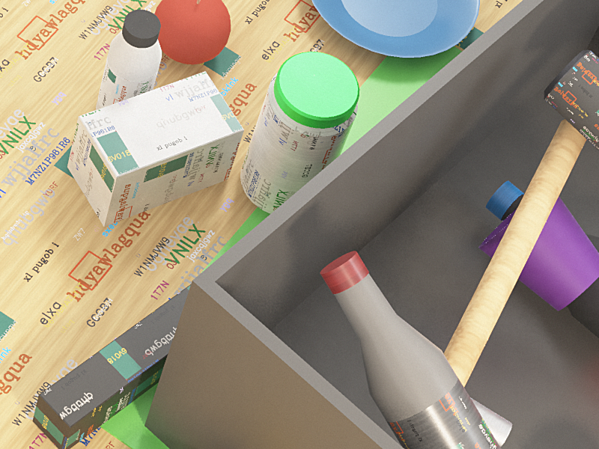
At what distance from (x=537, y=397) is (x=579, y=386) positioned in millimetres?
40

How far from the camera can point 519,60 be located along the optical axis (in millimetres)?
1786

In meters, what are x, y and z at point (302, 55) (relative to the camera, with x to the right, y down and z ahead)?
(0.002, -0.136, 1.717)

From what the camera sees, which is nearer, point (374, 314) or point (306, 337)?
point (374, 314)

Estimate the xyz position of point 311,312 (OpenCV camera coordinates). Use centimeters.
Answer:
(1.0, 7.2, 175.6)

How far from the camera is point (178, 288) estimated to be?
1.75m

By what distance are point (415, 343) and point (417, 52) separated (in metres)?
0.47

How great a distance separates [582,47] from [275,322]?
434 millimetres

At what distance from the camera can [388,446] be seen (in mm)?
1452

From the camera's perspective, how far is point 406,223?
1.82m

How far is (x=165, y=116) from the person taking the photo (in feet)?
5.73

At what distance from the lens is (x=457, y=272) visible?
1.81 m

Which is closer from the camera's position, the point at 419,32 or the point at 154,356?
the point at 154,356

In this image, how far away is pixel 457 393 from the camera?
151.0 centimetres

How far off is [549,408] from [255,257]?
1.134 ft

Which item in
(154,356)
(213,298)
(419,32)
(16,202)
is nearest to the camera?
(213,298)

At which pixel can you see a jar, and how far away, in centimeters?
(299, 127), 170.0 centimeters

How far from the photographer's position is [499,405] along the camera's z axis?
1.75 m
